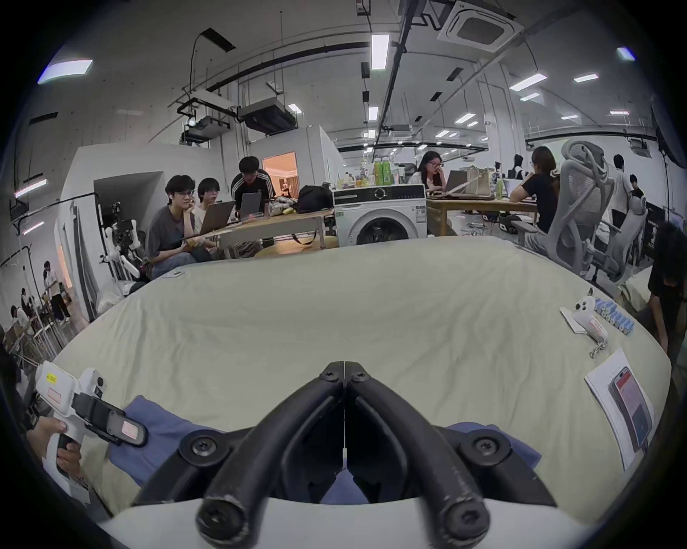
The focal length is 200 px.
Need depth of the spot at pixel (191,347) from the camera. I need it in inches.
Roughly 13.5 in.

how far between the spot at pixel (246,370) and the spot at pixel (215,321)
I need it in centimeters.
Roughly 22.3 cm.

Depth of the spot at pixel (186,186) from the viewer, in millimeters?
Roughly 1096 mm.

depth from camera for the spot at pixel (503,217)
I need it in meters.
Roughly 3.092 m.

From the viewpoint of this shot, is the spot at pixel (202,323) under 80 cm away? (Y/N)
Y.

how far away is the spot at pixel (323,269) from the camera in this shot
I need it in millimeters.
Roughly 692 mm.

